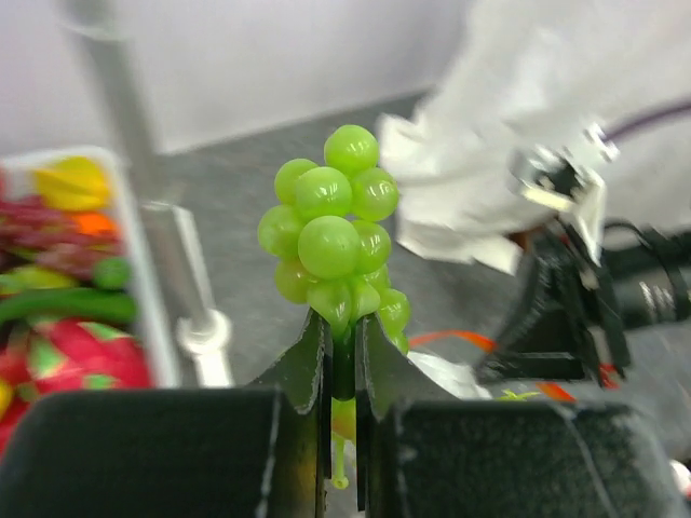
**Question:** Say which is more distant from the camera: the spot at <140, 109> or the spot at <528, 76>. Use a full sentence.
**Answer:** From the camera's viewpoint, the farther of the spot at <140, 109> and the spot at <528, 76> is the spot at <528, 76>.

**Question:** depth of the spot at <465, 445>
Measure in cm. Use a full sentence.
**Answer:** In this image, the depth of the spot at <465, 445> is roughly 3.2 centimeters.

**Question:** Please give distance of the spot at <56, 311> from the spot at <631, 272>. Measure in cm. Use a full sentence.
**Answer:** In the real scene, the spot at <56, 311> and the spot at <631, 272> are separated by 45.6 centimeters, point to point.

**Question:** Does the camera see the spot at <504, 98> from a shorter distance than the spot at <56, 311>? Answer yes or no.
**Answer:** No.

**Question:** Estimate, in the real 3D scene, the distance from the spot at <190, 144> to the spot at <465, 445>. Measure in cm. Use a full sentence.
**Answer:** Taking depth into account, the spot at <190, 144> and the spot at <465, 445> are 70.9 centimeters apart.

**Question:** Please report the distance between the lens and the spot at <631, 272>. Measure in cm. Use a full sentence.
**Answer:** Relative to the camera, the spot at <631, 272> sits at a depth of 26.0 centimeters.

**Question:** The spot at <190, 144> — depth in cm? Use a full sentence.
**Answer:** The depth of the spot at <190, 144> is 66.0 centimeters.

